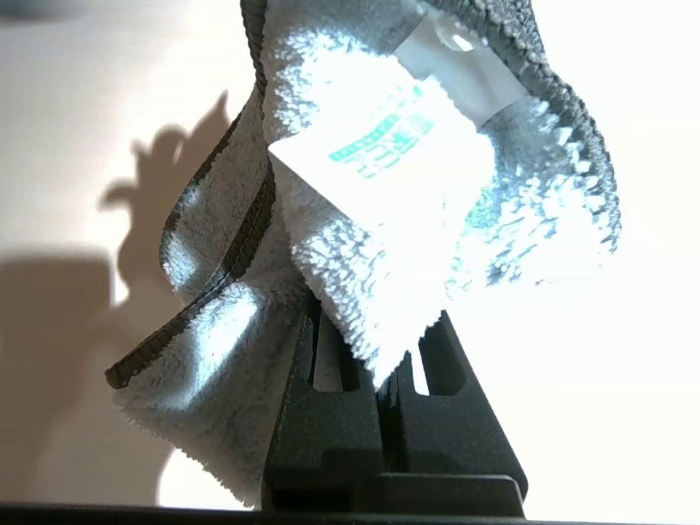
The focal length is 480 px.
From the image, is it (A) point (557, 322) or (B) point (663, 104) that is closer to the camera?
(A) point (557, 322)

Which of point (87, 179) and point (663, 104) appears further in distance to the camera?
point (663, 104)

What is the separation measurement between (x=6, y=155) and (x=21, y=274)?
0.064 meters

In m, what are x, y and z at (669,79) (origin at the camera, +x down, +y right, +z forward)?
(-0.154, 0.270, 0.416)

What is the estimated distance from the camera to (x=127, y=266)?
0.263 meters

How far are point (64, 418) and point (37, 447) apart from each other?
0.76 inches

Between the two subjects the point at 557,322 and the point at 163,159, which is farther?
the point at 557,322

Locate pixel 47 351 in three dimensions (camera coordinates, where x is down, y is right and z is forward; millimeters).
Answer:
(48, -164, 248)

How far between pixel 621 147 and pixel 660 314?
14.1 cm

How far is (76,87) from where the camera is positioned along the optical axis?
259mm

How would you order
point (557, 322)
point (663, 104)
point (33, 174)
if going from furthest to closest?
point (663, 104), point (557, 322), point (33, 174)

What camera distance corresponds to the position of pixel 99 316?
25.8 cm

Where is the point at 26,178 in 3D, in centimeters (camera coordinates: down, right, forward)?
(-4.6, -17.5, 24.8)

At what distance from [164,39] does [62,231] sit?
126 mm

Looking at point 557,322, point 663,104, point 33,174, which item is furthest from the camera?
point 663,104

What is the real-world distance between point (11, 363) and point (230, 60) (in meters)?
0.212

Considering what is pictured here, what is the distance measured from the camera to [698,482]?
0.415m

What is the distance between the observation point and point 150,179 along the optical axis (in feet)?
0.884

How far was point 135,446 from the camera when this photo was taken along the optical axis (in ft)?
0.854

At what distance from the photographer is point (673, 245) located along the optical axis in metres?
0.410

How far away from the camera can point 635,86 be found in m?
0.403

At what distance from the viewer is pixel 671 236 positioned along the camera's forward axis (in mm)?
410

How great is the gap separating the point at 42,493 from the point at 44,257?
0.416ft
